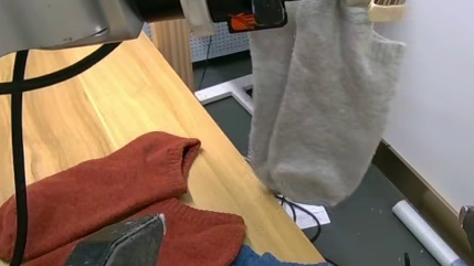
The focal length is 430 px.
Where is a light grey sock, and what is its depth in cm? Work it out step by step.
Location: (345, 68)
Edges: (284, 91), (386, 113)
Span in pixels = sqrt((386 - 284)**2 + (113 - 91)**2) = 104 px
Physical span ~ 6.7 cm
Depth = focal length * physical span / span in pixels = 430 * 6.7 / 104 = 27.7 cm
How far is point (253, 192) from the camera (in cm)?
37.2
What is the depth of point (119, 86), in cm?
47.1
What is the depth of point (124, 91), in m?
0.467
